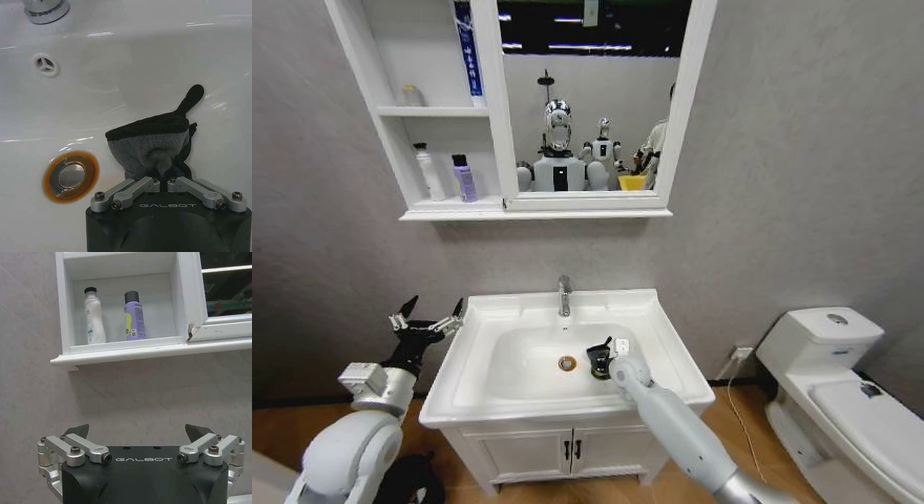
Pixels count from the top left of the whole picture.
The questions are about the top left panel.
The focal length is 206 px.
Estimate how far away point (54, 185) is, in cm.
24.9
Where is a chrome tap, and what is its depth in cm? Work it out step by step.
Position in the image: (45, 9)
Endpoints: (25, 12), (68, 12)
Span in pixels = 68 − 25 = 43 px
Physical span ≈ 4.7 cm
Depth = focal length × physical span ÷ span in pixels = 206 × 4.7 ÷ 43 = 22.5 cm
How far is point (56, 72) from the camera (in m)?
0.238
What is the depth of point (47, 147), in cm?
27.2
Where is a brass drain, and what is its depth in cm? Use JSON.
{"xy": [71, 175], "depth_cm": 25.2}
